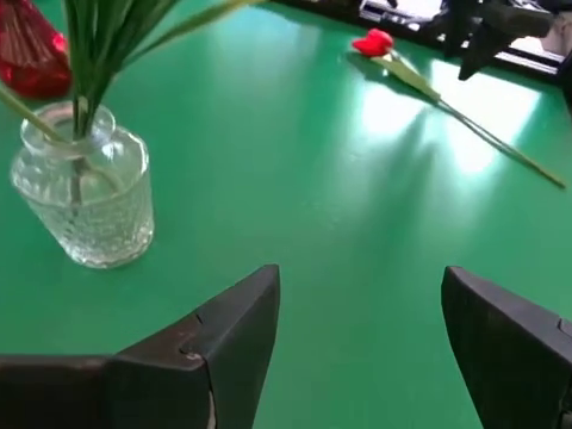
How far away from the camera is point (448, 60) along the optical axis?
1.794 feet

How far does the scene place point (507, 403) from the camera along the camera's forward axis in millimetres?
67

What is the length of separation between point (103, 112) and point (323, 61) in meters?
0.345

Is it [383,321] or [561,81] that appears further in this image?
[561,81]

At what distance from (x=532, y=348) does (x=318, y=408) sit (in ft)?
0.641

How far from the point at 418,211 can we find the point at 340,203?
7.3cm

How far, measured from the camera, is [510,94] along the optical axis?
0.503 metres

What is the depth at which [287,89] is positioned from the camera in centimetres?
44.4

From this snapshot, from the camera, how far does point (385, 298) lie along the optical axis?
0.283 metres

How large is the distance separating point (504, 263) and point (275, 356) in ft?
0.691

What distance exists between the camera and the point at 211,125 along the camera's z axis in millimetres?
387

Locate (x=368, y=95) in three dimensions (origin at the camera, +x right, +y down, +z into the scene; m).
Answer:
(0.100, -0.142, 0.458)

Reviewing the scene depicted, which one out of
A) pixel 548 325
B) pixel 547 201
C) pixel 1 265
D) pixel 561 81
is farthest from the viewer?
pixel 561 81

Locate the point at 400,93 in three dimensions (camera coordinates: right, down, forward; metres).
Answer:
(0.143, -0.150, 0.471)

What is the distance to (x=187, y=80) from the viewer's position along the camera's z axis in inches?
17.08

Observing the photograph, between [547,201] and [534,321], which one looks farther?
[547,201]

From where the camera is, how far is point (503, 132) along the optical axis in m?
0.442

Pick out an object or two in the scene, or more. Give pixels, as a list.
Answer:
- clear vase [86,190]
